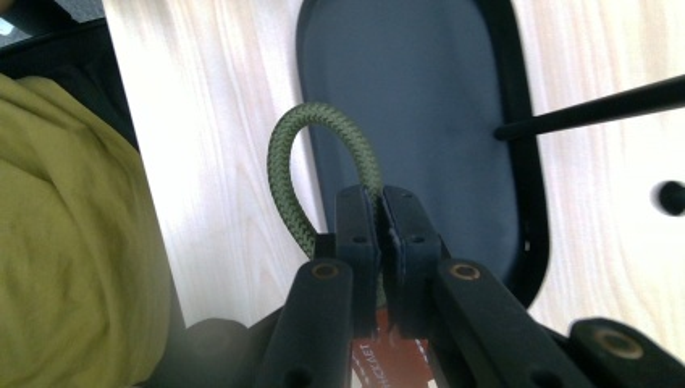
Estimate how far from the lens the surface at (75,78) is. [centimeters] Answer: Maybe 34.4 cm.
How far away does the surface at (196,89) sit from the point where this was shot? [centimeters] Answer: It's about 26.5 cm away.
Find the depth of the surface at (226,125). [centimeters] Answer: 26.8 cm.
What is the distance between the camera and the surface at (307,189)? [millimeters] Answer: About 272 mm from the camera.
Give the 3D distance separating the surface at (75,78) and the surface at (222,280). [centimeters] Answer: Best guess: 25.8 cm.
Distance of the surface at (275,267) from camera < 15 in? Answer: Yes
